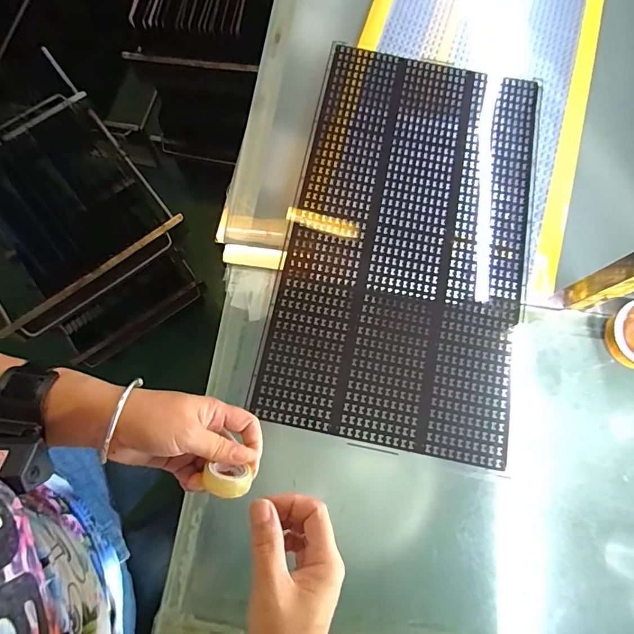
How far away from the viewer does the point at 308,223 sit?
57.8 centimetres

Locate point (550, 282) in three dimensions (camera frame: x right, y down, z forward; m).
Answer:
(0.318, -0.046, 0.556)

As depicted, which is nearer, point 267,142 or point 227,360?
point 227,360

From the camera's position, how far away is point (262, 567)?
0.27 meters

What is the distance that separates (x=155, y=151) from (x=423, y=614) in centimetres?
129.3

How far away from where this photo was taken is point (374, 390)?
0.53 m

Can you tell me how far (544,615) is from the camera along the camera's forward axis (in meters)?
0.47

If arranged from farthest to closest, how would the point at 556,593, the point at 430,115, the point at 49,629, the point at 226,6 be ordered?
the point at 226,6 > the point at 430,115 > the point at 556,593 > the point at 49,629

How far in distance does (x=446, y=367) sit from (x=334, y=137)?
0.37 m

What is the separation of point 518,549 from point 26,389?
1.758ft

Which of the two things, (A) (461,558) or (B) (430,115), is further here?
(B) (430,115)

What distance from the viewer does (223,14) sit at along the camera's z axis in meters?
0.85

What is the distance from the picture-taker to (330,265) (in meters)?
0.56

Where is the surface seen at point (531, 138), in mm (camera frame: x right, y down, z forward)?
(325, -271, 619)

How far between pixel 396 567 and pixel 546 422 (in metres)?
0.26

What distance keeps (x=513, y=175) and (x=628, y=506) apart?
461 mm

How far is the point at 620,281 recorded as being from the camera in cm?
45.6

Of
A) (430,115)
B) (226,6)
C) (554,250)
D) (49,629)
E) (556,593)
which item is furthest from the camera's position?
(226,6)

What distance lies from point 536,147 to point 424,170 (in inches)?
6.97

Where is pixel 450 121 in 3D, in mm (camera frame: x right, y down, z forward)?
(204, -299, 623)

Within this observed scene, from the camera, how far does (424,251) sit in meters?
0.57

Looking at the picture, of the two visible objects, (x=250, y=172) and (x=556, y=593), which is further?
(x=250, y=172)

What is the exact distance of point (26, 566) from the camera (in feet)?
0.73
